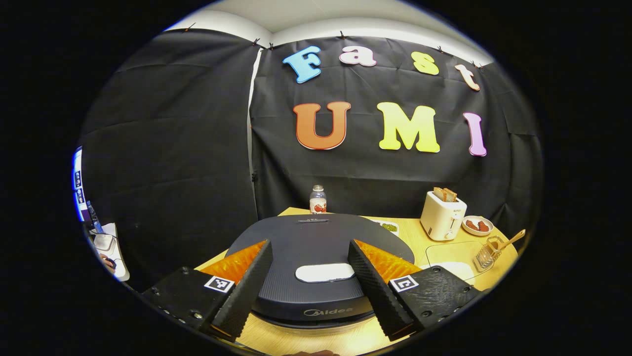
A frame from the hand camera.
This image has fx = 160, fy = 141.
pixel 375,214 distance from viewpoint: 760 mm
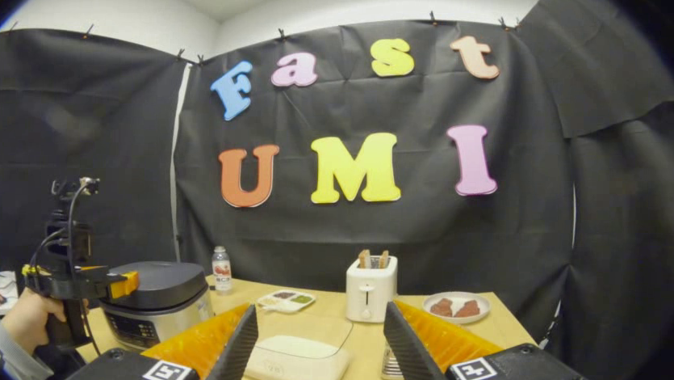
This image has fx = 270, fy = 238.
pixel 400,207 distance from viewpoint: 927 mm
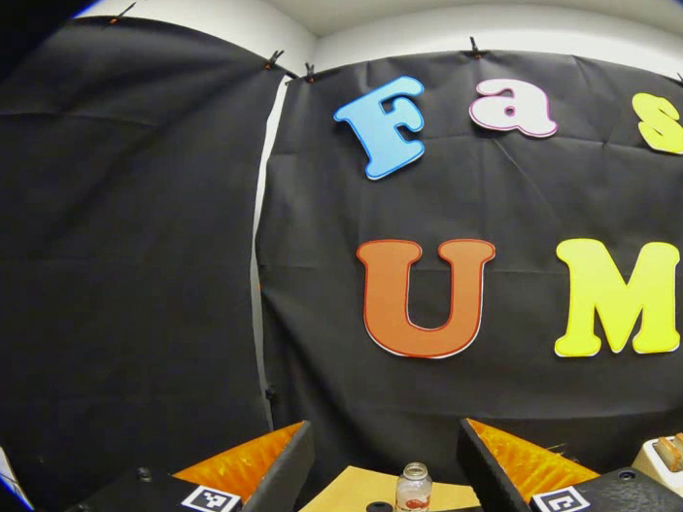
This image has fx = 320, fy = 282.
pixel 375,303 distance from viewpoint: 681 mm
